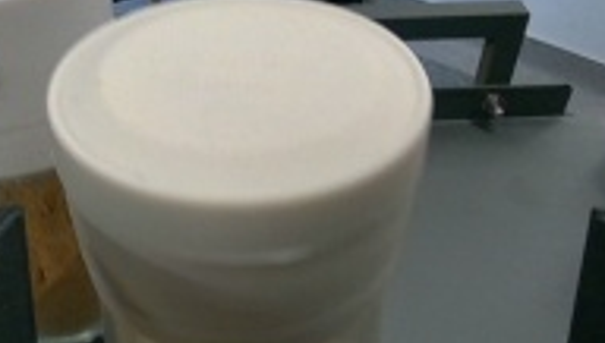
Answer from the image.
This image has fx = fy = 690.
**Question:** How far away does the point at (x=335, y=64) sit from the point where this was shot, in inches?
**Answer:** 3.9 in

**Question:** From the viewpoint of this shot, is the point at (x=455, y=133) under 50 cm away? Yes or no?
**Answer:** Yes

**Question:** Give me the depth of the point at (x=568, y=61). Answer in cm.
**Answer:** 182.6 cm

